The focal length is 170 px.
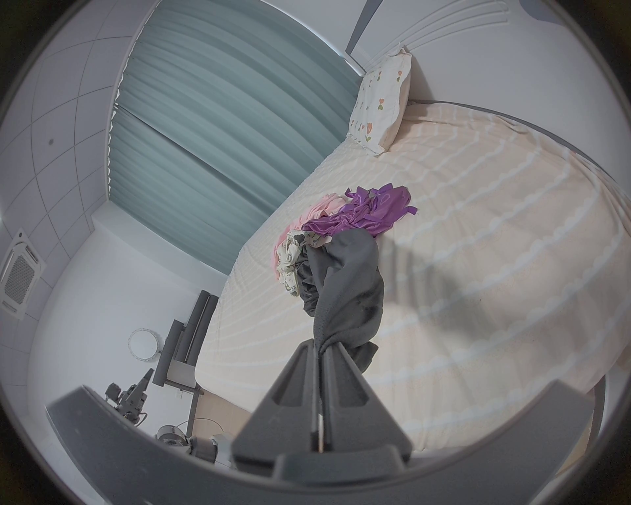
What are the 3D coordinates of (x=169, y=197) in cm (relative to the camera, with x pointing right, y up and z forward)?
(-194.5, 74.1, 177.9)

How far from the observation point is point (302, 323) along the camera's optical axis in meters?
0.438

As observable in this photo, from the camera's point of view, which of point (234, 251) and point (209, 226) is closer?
point (209, 226)

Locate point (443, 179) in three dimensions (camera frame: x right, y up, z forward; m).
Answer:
(0.291, 0.167, 0.312)

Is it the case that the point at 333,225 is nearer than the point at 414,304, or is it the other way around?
the point at 414,304

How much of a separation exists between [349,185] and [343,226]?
0.954ft

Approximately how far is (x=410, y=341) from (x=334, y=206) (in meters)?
0.428

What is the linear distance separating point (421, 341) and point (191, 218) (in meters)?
2.702

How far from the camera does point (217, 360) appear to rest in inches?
30.60

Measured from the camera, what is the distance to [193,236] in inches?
89.73

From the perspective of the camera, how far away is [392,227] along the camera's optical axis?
0.370 m

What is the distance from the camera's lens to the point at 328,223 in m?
0.478

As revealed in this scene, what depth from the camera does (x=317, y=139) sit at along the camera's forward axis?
4.486 ft

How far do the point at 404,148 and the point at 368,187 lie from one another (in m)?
0.192

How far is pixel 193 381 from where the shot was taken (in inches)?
75.05

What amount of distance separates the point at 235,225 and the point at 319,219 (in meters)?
1.948

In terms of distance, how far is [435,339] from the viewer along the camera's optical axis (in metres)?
0.194

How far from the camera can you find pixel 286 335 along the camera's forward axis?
1.525 feet

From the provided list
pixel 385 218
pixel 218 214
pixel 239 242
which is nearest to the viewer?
pixel 385 218

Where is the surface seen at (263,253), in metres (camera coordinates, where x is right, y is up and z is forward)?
(-0.329, -0.006, 1.063)

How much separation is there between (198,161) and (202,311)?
7.241 feet

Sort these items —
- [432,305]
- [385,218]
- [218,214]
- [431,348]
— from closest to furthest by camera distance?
1. [431,348]
2. [432,305]
3. [385,218]
4. [218,214]
